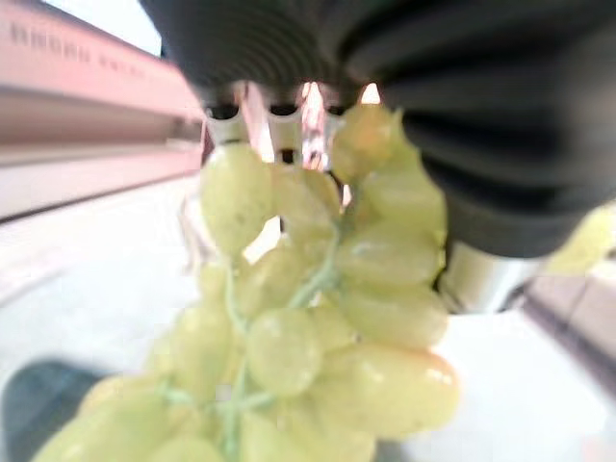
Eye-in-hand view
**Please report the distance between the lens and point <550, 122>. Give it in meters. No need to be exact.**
0.04 m

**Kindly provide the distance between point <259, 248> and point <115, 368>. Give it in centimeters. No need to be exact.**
23 cm

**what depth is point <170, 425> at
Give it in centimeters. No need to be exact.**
9 cm

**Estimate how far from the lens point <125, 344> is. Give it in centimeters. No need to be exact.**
30 cm

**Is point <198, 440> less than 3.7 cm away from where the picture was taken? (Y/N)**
N

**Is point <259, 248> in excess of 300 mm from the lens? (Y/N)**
N

